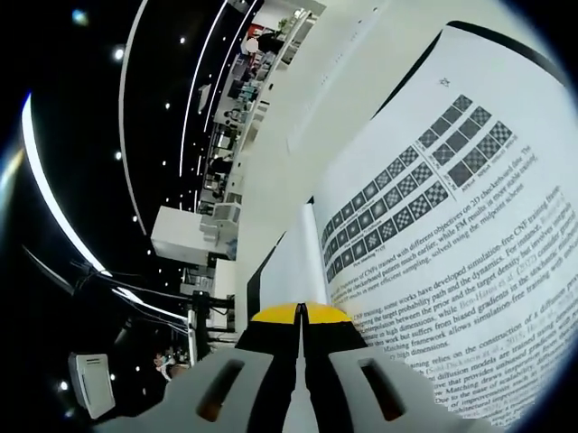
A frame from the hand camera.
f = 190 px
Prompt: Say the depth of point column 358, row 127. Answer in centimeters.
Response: around 13.3 cm

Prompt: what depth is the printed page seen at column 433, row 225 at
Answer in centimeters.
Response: around 5.9 cm

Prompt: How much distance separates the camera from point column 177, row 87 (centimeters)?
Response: around 287.6 cm

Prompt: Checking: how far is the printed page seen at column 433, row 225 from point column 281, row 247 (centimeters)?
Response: around 18.4 cm

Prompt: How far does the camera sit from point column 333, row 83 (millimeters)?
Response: around 188 mm

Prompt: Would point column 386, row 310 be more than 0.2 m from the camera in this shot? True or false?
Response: false

